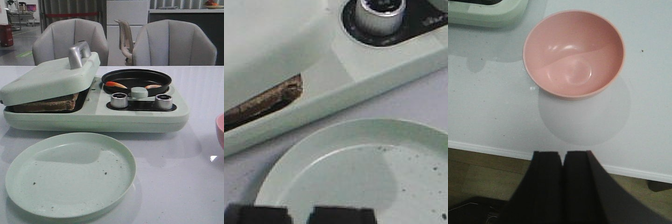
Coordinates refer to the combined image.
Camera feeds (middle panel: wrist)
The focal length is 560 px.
depth reading for the spot at (294, 120): 0.374 m
depth reading for the spot at (444, 25): 0.409 m
depth reading for the spot at (256, 25): 0.309 m
depth reading for the spot at (276, 104): 0.352 m
depth reading for the spot at (355, 187): 0.394 m
depth reading for the spot at (331, 77): 0.374 m
depth reading for the spot at (365, 41): 0.391 m
distance the spot at (256, 25) to the spot at (331, 77): 0.080 m
